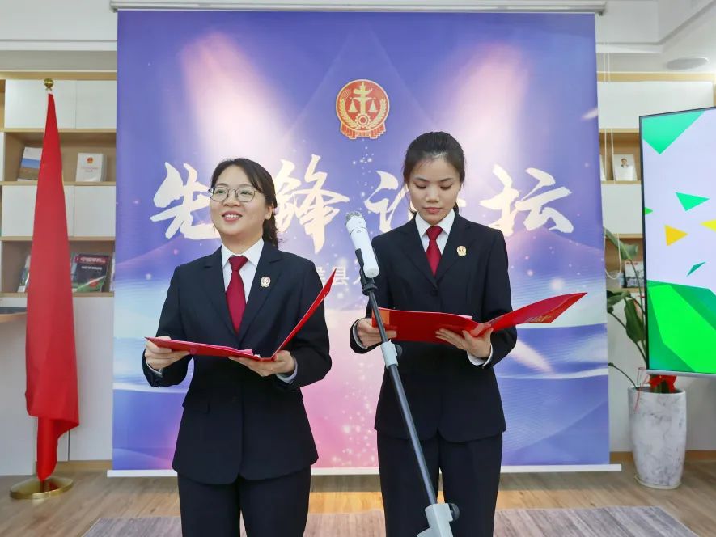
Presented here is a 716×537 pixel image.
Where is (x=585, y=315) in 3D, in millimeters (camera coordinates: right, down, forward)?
(1197, 249, 3096)

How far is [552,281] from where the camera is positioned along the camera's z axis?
3072mm

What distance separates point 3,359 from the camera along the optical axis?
3482 mm

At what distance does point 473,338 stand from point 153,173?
2.26 meters

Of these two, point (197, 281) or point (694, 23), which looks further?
point (694, 23)

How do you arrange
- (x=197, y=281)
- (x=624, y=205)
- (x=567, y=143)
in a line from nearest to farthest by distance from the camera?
(x=197, y=281)
(x=567, y=143)
(x=624, y=205)

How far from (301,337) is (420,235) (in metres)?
0.40

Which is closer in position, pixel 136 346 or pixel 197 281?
pixel 197 281

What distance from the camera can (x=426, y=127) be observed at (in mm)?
3080

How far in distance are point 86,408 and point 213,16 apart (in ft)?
7.75

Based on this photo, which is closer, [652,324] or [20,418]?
[652,324]

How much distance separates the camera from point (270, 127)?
304 centimetres

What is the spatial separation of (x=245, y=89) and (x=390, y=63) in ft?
2.50

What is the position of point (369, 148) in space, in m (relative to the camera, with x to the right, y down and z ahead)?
(0.06, -0.63, 3.06)

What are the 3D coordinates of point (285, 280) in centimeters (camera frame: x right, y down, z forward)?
(-17, 3, 136)

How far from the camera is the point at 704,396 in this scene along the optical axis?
12.1 ft

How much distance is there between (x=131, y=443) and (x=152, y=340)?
2.11m

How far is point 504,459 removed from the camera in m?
3.08

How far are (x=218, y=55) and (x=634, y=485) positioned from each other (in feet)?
10.5

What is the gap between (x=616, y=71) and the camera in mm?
3725

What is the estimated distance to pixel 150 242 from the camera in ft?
9.96

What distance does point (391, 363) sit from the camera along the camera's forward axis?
110 centimetres

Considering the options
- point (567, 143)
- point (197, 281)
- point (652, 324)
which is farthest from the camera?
point (567, 143)
